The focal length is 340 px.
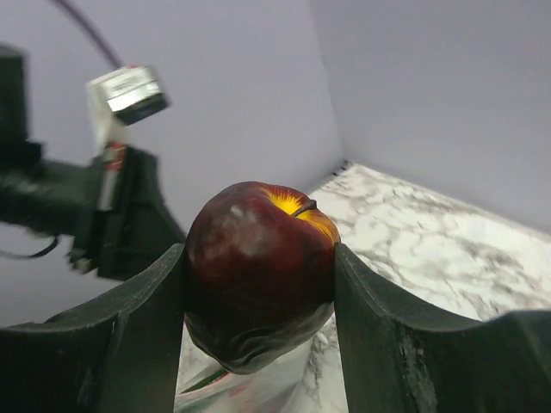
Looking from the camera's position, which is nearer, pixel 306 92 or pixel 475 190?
pixel 475 190

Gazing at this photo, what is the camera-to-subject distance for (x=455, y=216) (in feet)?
2.046

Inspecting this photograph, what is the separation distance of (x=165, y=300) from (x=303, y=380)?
0.423 m

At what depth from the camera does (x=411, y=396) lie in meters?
0.069

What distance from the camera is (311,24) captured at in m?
0.718

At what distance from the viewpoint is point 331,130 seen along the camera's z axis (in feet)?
2.803

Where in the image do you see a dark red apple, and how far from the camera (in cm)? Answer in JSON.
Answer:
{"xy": [258, 271], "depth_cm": 11.6}

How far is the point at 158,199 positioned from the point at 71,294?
0.536 metres

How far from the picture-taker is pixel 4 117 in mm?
215

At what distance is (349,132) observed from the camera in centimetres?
83.4

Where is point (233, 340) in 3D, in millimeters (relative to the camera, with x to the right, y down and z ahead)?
(-17, 50, 127)

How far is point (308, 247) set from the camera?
0.124 metres

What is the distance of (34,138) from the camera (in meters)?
0.534

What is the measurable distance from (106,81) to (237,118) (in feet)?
1.558

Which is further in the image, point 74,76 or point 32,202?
point 74,76

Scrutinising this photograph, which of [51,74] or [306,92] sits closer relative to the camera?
[51,74]

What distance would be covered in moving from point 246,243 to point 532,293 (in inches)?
20.50

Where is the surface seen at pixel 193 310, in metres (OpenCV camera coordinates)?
(-0.032, 0.039, 0.129)
